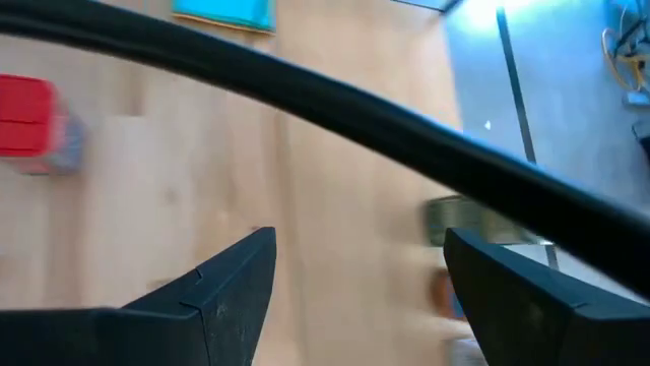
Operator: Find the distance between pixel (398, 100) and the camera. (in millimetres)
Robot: Approx. 324 millimetres.
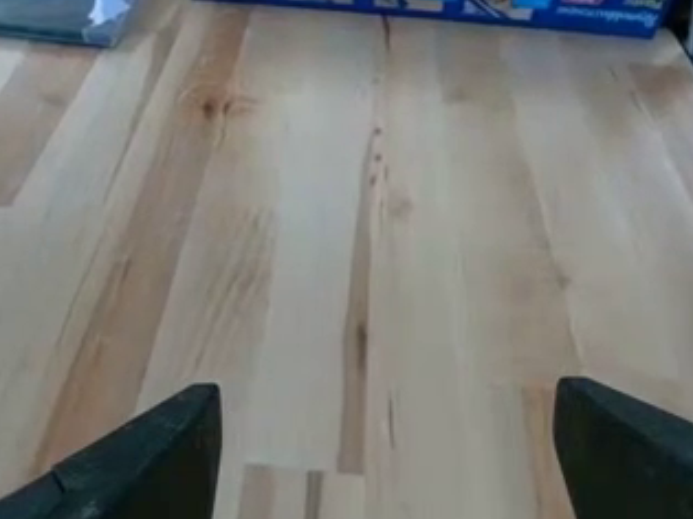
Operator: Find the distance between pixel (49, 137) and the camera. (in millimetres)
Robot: Approx. 383 millimetres.
